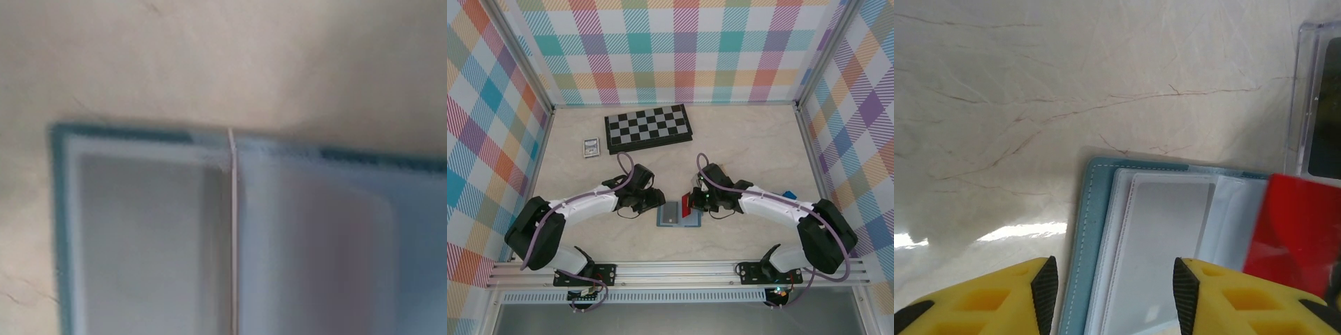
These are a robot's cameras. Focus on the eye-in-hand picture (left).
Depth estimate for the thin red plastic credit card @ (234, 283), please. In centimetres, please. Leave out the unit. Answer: 16.2
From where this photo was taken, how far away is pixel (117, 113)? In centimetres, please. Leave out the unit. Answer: 18.4
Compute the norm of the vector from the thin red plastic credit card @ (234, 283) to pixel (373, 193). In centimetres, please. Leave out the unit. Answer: 5.0
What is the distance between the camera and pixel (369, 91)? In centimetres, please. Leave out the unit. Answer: 13.7
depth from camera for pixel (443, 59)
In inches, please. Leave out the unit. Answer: 5.0
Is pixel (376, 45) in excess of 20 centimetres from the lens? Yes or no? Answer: no
